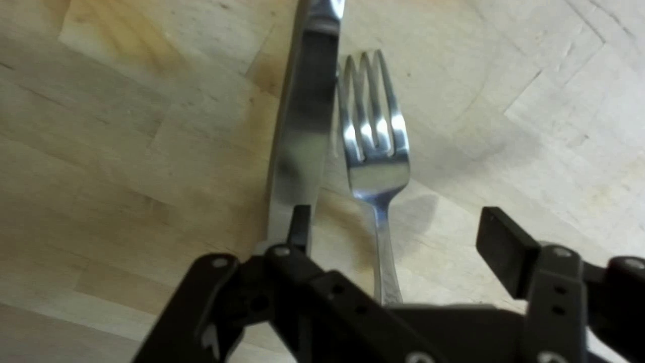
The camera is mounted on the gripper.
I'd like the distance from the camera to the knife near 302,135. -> About 6.2 inches from the camera.
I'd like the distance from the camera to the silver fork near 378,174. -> About 6.2 inches from the camera.
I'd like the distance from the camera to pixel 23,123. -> About 5.7 inches from the camera.
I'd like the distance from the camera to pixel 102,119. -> About 5.8 inches from the camera.
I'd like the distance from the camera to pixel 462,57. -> About 6.0 inches from the camera.
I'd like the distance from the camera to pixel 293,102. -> About 5.9 inches from the camera.
